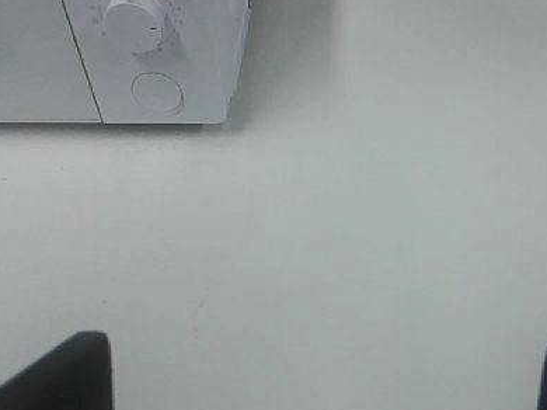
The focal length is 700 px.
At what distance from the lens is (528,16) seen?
24.36 inches

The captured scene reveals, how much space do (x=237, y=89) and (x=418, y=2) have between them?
203 mm

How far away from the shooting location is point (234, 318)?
41.8 cm

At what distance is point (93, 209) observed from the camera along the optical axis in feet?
1.607

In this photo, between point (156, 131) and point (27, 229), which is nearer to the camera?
point (27, 229)

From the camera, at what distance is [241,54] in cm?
57.8

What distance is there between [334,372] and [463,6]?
0.400 metres

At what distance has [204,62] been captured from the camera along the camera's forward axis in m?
0.489

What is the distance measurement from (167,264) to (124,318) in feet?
0.147

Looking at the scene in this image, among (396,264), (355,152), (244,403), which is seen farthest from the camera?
(355,152)

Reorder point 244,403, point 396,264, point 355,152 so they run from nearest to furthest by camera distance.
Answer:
1. point 244,403
2. point 396,264
3. point 355,152

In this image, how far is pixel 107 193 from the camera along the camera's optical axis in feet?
1.644

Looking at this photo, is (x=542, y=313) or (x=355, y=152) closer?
(x=542, y=313)

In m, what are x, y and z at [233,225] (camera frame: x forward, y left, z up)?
(0.471, 0.026, -0.014)

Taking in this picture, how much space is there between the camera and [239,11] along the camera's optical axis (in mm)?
563

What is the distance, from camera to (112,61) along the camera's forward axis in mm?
493

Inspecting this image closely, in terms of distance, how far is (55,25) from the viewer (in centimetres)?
47.7

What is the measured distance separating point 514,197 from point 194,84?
0.236m

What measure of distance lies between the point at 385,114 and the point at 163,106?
0.549 ft

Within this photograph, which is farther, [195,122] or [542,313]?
[195,122]

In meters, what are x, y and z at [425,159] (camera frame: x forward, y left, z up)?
(0.500, -0.110, 0.033)

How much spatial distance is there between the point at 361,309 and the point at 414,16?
1.082ft

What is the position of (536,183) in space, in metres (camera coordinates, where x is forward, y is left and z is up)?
(0.475, -0.183, 0.015)
